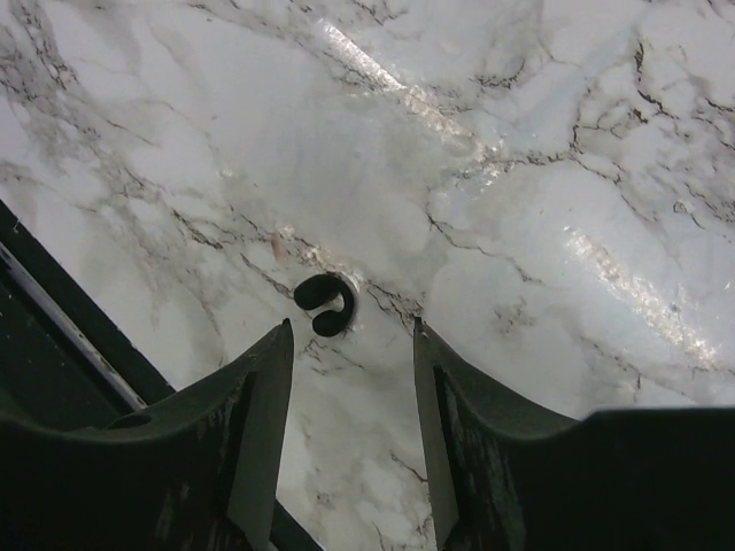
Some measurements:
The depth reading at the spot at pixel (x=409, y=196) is 188 millimeters.
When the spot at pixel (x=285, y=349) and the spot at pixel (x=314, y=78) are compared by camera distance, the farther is the spot at pixel (x=314, y=78).
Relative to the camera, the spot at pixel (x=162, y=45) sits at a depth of 205 millimeters.
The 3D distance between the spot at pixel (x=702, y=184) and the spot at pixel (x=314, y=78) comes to 157 millimeters.
